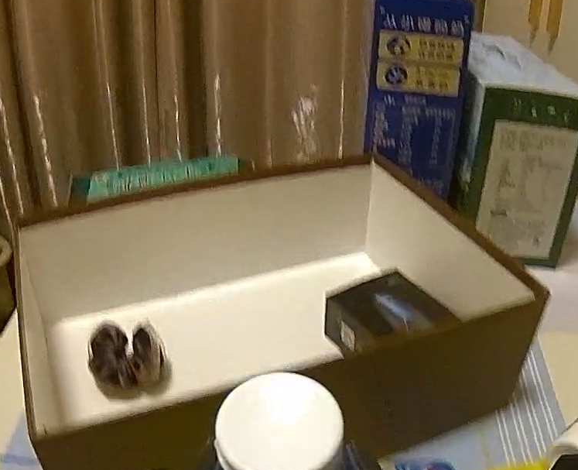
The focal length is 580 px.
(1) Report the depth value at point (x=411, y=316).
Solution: From the lens, point (x=411, y=316) is about 442 millimetres away.
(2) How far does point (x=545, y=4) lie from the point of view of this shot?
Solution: The picture puts point (x=545, y=4) at a depth of 937 millimetres.
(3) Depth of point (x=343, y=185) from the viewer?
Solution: The distance between the lens and point (x=343, y=185) is 544 millimetres.
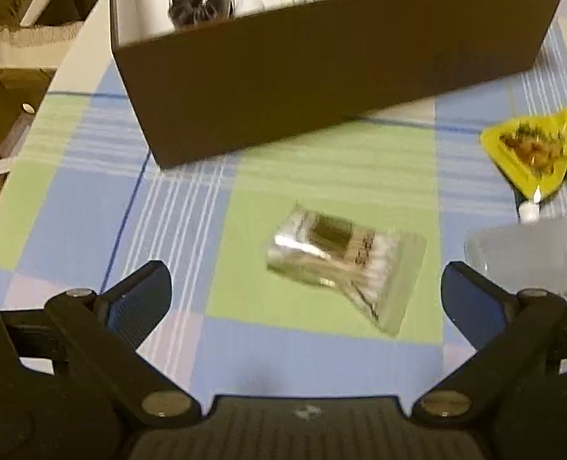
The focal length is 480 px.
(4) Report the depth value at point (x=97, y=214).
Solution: From the lens, point (x=97, y=214) is about 321 millimetres away.
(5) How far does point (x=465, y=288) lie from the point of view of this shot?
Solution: The picture puts point (x=465, y=288) at a depth of 122 millimetres.
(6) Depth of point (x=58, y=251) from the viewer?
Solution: The distance between the lens and point (x=58, y=251) is 306 millimetres.
